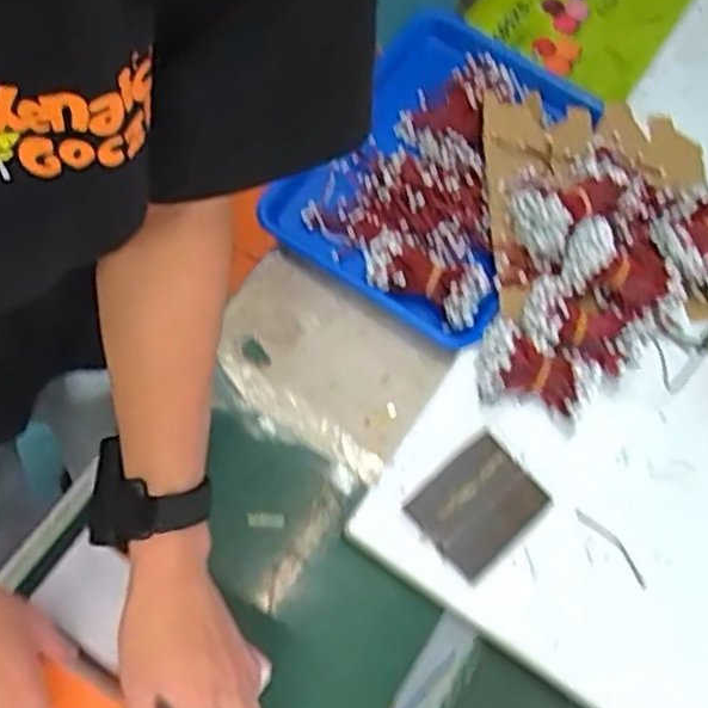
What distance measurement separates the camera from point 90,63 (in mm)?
261

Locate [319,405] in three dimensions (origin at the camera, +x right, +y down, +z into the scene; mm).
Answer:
(-31, 46, 711)

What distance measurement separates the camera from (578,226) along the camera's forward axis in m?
0.722

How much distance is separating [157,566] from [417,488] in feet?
0.842

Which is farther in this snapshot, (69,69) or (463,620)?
(463,620)

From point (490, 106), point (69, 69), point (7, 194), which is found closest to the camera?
point (69, 69)

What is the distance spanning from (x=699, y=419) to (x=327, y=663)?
39.1cm

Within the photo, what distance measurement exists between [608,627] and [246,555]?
30.0cm

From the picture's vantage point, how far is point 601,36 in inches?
35.23

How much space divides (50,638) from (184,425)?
0.207 meters

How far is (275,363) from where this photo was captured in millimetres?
720

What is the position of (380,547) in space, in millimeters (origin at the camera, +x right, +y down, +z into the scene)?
(22, 160, 660)

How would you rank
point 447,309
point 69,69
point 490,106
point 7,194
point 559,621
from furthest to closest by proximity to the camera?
point 490,106 → point 447,309 → point 559,621 → point 7,194 → point 69,69

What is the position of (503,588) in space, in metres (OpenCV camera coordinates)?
(0.122, 0.192, 0.654)

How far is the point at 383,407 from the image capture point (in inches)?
28.15

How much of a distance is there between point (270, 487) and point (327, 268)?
8.34 inches

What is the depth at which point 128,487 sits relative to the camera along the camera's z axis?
1.556 feet

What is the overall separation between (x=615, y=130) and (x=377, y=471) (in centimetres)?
41.9

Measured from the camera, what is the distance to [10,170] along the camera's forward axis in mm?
298

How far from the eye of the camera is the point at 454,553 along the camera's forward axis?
65.0 cm

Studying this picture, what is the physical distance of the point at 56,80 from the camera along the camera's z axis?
0.263 metres

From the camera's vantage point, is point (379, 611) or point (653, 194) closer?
point (379, 611)

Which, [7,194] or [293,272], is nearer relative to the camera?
[7,194]
